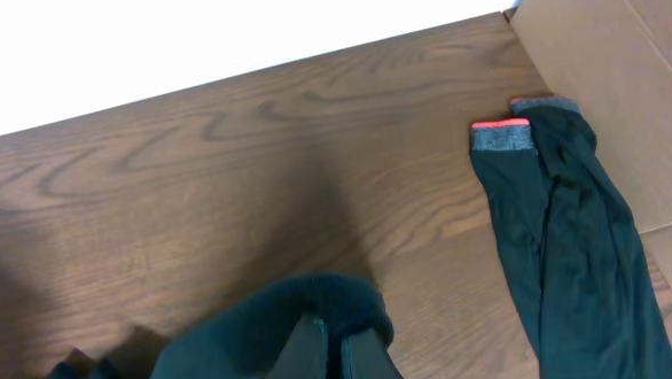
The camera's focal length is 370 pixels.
- Point (251, 230) is how far from the camera?
- 51.8 cm from the camera.
- Point (548, 140) is how far from the camera?
- 53.6 cm from the camera.
- Point (564, 374) is how far from the camera?
- 46.1 cm from the camera.
